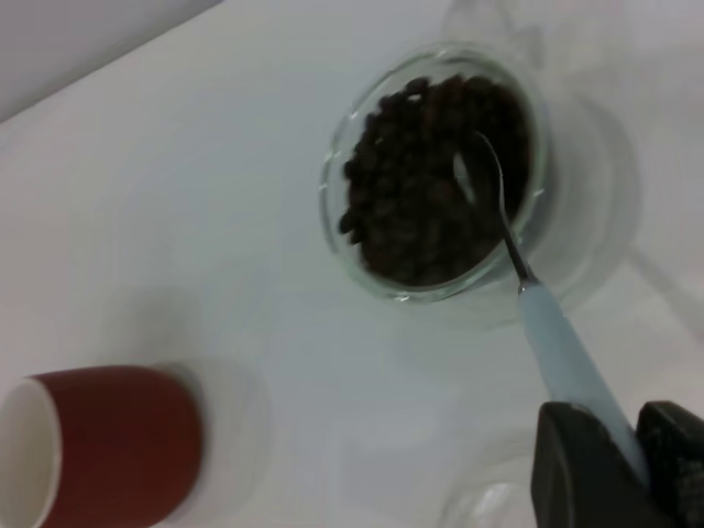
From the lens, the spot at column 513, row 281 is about 28 cm away.
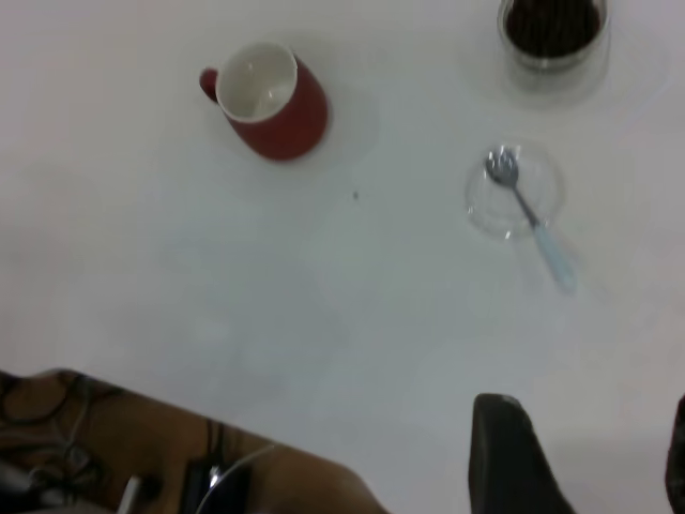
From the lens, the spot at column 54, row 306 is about 68 cm away.
